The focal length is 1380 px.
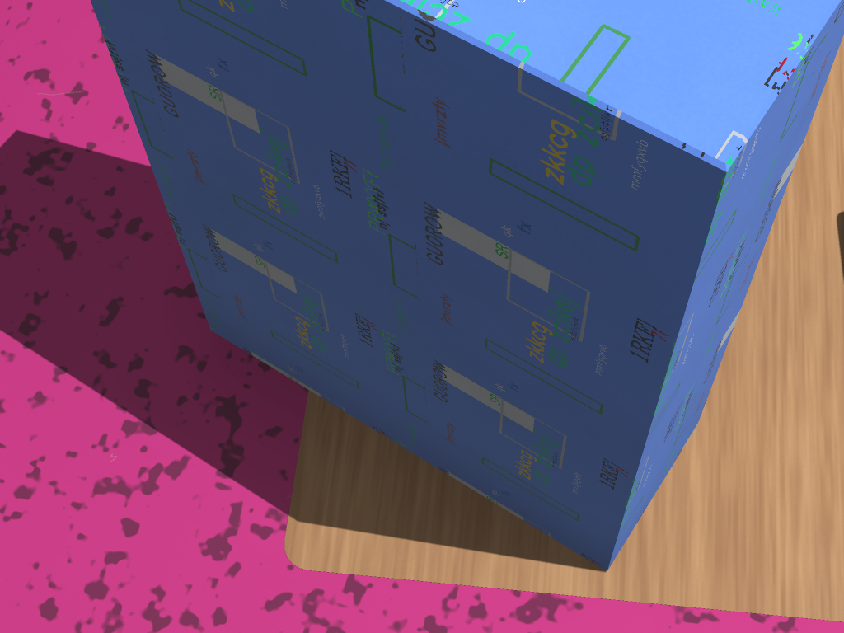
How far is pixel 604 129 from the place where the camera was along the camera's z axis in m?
0.224

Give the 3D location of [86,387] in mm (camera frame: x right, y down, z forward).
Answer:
(-105, 22, 432)

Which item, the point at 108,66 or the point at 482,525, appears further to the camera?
the point at 108,66

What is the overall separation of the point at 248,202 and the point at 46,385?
0.132 metres

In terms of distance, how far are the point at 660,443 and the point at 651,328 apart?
0.270ft

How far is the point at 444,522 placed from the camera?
408mm

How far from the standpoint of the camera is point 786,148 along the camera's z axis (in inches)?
10.47

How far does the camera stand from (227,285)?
39.5cm

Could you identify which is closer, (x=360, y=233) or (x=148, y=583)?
(x=360, y=233)

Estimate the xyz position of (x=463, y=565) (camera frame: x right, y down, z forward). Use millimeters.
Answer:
(12, 73, 401)

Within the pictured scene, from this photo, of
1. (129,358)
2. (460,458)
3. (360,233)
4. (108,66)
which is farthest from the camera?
(108,66)

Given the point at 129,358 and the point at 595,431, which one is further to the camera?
the point at 129,358

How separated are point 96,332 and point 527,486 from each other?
15.2 cm

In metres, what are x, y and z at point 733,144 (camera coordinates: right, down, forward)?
(0.049, -0.027, 0.215)

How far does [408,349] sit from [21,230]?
0.173m

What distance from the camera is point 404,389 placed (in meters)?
0.377

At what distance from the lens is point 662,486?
41.1 centimetres

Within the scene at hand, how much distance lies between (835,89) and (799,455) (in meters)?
0.139

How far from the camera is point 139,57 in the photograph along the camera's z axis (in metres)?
0.307

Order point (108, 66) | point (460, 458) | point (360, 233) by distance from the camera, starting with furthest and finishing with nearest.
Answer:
point (108, 66) → point (460, 458) → point (360, 233)

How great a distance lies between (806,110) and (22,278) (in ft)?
0.916

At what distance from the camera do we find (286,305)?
0.379m

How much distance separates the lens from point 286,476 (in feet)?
1.365
